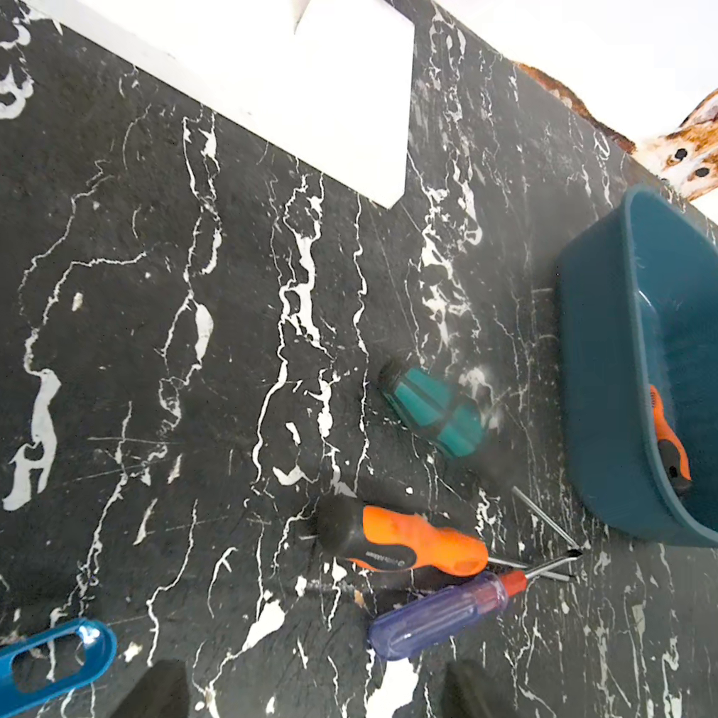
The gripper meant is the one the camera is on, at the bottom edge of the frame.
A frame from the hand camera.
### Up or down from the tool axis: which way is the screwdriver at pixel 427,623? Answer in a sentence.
To aim directly at the screwdriver at pixel 427,623, the end effector must shift, in its own frame, down.

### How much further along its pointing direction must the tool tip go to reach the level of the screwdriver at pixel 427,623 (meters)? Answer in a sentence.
Measured along the approach axis, the fingertips are short of the screwdriver at pixel 427,623 by 0.101 meters.

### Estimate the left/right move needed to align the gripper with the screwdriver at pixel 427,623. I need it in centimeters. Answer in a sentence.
The off-center distance of the screwdriver at pixel 427,623 from the gripper centerline is 5.2 centimeters right.

